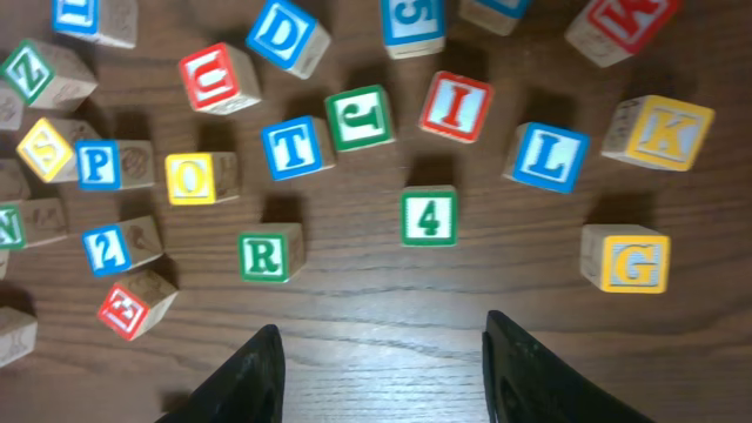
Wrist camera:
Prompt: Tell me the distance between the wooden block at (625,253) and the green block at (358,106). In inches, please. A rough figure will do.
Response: Approximately 6in.

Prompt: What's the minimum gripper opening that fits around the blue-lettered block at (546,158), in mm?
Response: Maybe 33mm.

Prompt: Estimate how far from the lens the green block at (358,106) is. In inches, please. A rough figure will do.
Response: Maybe 8in.

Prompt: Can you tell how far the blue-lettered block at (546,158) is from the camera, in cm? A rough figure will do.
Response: 19cm.

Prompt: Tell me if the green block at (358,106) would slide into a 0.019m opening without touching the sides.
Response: no

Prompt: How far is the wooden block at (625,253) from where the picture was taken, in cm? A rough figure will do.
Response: It's 19cm away.

